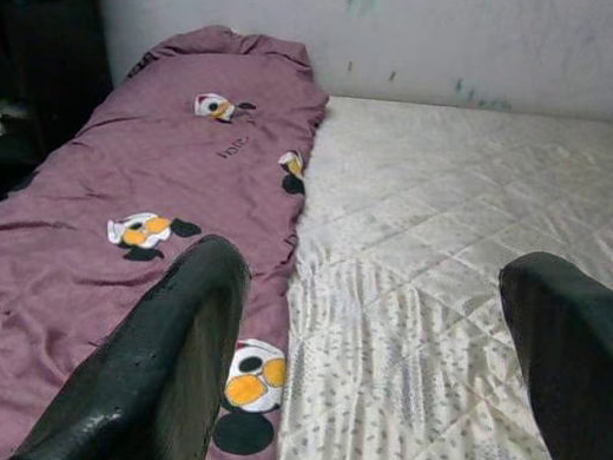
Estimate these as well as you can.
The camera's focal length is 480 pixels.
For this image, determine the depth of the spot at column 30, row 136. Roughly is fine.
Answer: 108 centimeters
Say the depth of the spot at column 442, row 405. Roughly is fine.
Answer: 49 centimeters
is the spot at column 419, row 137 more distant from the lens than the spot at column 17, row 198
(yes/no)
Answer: yes
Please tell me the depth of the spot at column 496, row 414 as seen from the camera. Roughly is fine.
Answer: 48 centimeters
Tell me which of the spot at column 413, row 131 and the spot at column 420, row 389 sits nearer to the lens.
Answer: the spot at column 420, row 389
